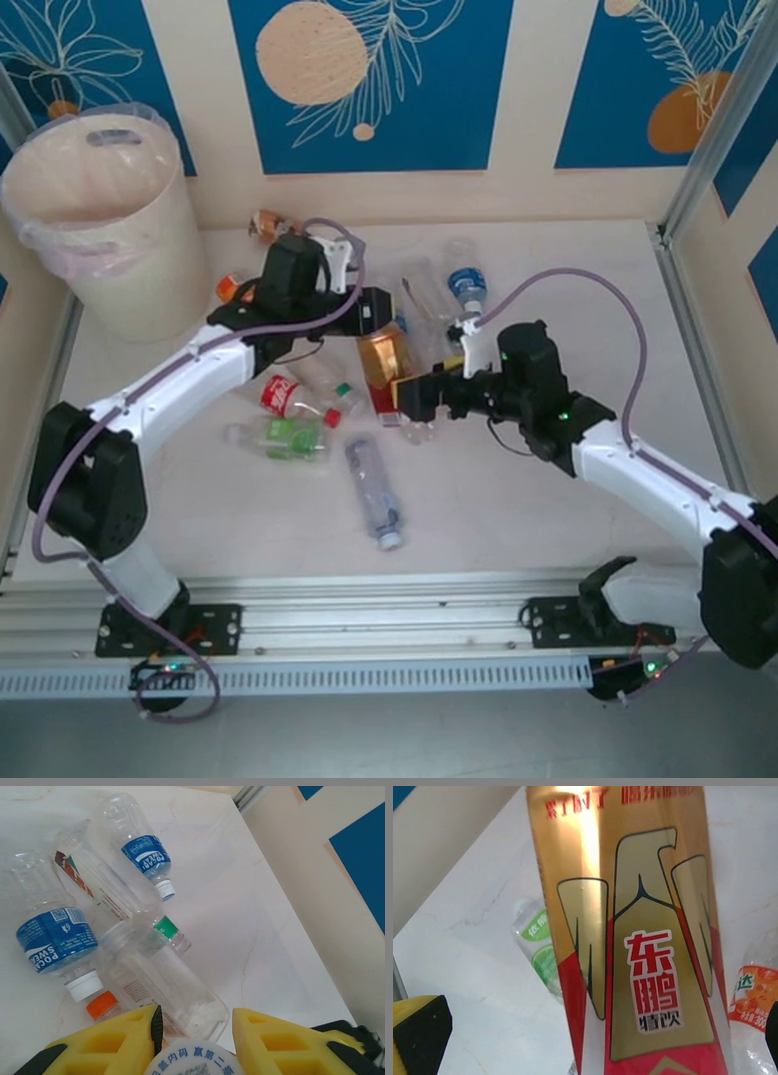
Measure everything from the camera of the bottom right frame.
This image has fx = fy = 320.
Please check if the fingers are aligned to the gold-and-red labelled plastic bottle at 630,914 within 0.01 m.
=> no
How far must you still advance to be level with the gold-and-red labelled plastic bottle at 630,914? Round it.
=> 2 cm
